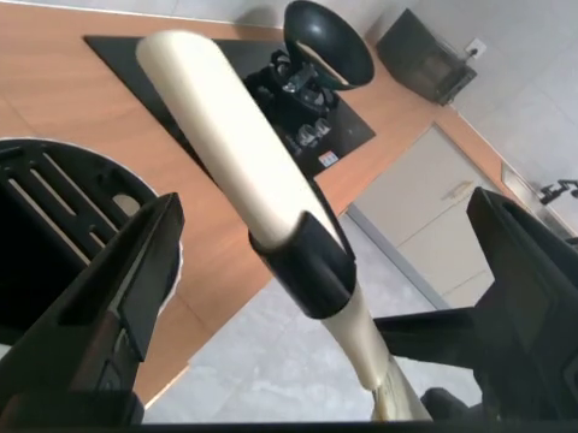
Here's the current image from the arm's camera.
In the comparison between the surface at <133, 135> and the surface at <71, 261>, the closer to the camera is the surface at <71, 261>.
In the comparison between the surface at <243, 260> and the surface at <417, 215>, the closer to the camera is the surface at <243, 260>.
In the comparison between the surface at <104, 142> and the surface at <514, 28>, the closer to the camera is the surface at <104, 142>.
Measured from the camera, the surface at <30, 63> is 539 millimetres away.
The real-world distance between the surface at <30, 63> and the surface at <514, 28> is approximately 1655 millimetres.
